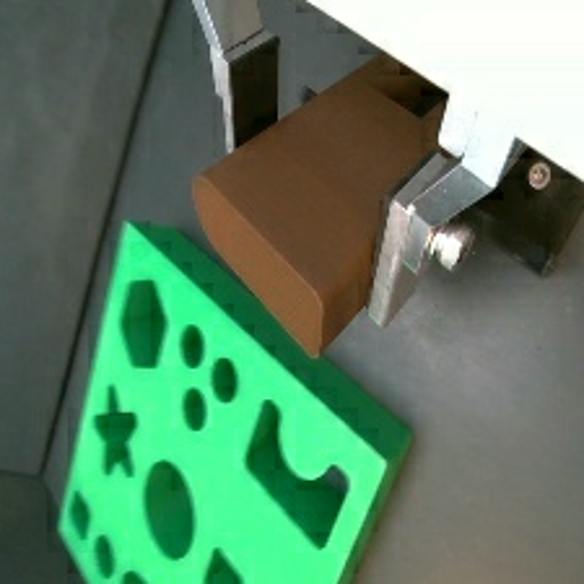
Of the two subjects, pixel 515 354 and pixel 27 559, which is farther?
pixel 27 559

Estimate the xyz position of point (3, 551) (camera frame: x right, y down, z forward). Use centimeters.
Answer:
(-29.7, 20.1, 40.7)

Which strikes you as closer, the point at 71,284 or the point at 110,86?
the point at 110,86

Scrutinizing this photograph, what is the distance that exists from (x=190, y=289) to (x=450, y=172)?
0.656 feet

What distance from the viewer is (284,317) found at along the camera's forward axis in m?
0.135

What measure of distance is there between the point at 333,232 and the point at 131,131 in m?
0.315

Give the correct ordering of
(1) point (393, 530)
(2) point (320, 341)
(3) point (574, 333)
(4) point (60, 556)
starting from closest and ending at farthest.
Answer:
(2) point (320, 341)
(3) point (574, 333)
(1) point (393, 530)
(4) point (60, 556)

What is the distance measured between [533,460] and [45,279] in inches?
16.62

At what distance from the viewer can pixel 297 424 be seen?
227mm

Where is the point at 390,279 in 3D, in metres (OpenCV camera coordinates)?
(0.029, -0.003, 0.122)

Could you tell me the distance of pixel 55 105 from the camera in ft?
1.154

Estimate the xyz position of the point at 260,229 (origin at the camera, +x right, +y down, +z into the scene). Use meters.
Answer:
(-0.010, -0.015, 0.129)

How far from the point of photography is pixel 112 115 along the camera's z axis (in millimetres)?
363

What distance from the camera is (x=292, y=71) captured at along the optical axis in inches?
11.30

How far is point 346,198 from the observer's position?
0.137 metres

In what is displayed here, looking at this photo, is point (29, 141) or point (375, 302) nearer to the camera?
point (375, 302)

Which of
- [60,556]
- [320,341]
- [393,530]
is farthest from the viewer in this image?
[60,556]

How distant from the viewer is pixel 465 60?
0.228 feet

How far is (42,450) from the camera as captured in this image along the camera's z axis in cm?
45.8

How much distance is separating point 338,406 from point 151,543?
17.3 centimetres

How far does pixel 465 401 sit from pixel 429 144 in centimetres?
12.2

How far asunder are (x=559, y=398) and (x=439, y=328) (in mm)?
64

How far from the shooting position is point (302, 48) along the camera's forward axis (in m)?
0.283
